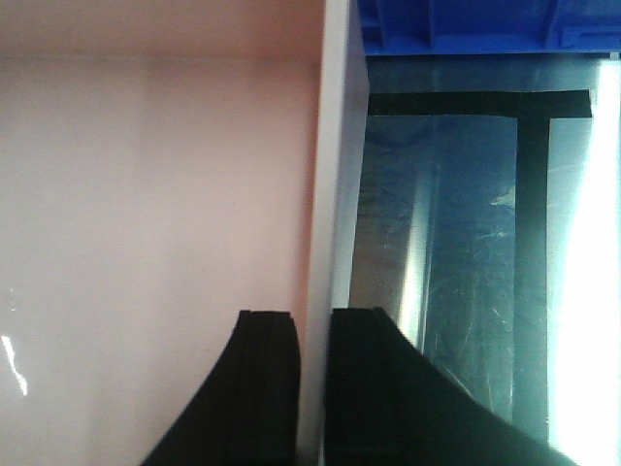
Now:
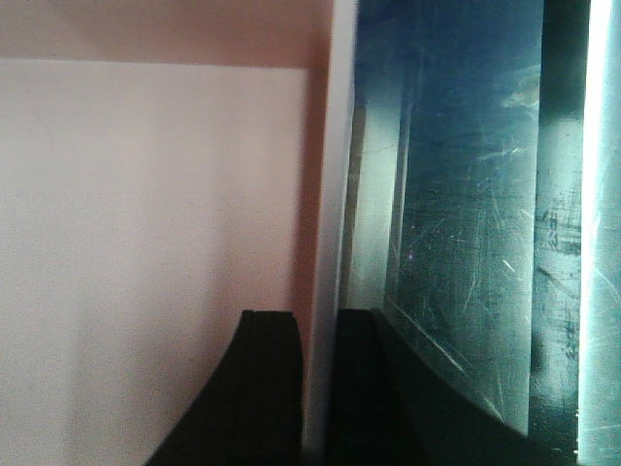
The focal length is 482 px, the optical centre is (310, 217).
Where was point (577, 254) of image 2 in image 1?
[544, 306]
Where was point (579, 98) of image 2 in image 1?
[544, 204]
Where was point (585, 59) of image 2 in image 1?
[545, 176]
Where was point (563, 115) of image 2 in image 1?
[533, 214]
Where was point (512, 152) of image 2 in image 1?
[497, 235]
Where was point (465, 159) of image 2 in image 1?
[465, 238]
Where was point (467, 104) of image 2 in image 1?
[466, 201]
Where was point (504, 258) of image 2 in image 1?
[493, 307]
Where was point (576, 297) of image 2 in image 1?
[543, 335]
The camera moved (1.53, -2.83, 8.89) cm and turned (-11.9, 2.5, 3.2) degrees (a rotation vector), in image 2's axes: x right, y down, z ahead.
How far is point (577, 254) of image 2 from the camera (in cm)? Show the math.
Same point in image 1: (544, 306)
Lens distortion: small
Corrected for the turn = (544, 306) rotated by (11.9, -2.5, -3.2) degrees = (517, 192)
Disparity in y = 192 − 254 = -62 px
Pixels from centre = 192 − 217 = -25 px
Depth = (focal length × move down − pixels from centre × move ahead) ÷ disparity = (482 × (-2.83) − (-25) × 8.89) ÷ (-62) = (-1364.06 − (-222.25)) ÷ (-62) = -1141.81 ÷ (-62) = 18.4 cm
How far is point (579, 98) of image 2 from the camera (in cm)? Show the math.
Same point in image 1: (544, 204)
Lens distortion: small
Corrected for the turn = (544, 204) rotated by (11.9, -2.5, -3.2) degrees = (521, 90)
Disparity in x = 521 − 579 = -58 px
Pixels from centre = 521 − 310 = 211 px
Depth = (focal length × move right − pixels from centre × move ahead) ÷ disparity = (482 × 1.53 − 211 × 8.89) ÷ (-58) = (737.46 − 1875.79) ÷ (-58) = -1138.33 ÷ (-58) = 19.6 cm
